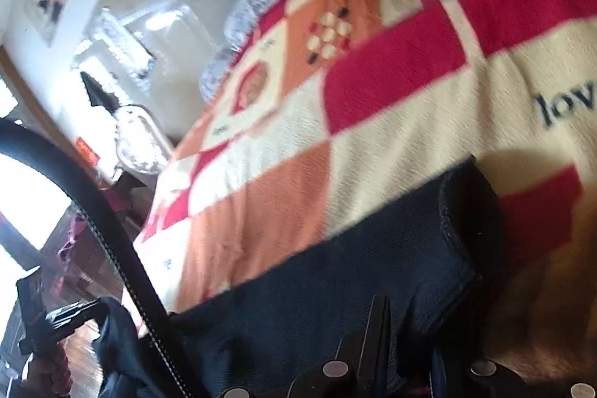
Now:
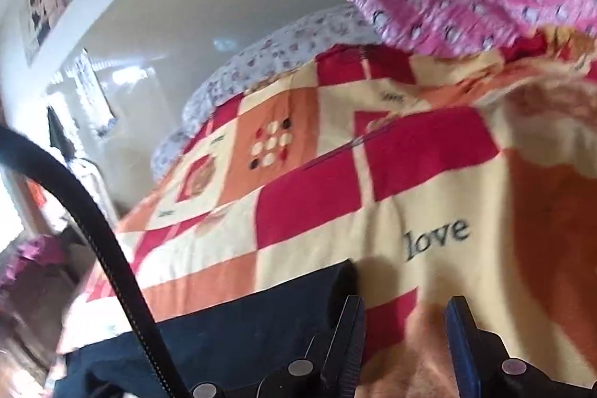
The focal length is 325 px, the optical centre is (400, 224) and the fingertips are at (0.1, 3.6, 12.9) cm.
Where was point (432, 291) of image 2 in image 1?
[595, 166]
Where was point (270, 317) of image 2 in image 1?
[364, 247]
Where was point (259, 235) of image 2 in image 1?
[330, 119]
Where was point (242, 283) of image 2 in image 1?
[315, 178]
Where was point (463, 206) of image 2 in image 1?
out of view
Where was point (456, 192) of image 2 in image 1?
[592, 45]
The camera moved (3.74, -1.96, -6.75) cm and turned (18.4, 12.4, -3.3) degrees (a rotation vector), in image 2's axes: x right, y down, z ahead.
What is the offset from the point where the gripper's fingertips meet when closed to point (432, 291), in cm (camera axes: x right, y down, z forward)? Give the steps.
In image 1: (595, 166)
Lens distortion: too large to triangulate
Estimated depth ≈ 21.0 cm
Right of the camera ≈ 2.2 cm
Down from the camera ≈ 4.4 cm
Offset = (right, down, depth) - fingertips = (2.2, 4.4, 21.0) - (0.1, 3.6, 12.9) = (2.1, 0.8, 8.1) cm
Would the fingertips close on that exact spot? no
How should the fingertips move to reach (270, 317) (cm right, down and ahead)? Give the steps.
In image 1: (364, 247)
Lens distortion: too large to triangulate
Estimated depth ≈ 24.1 cm
Right of the camera ≈ -10.5 cm
Down from the camera ≈ 7.5 cm
Offset = (right, down, depth) - fingertips = (-10.5, 7.5, 24.1) - (0.1, 3.6, 12.9) = (-10.6, 3.9, 11.2) cm
Would the fingertips close on that exact spot? no
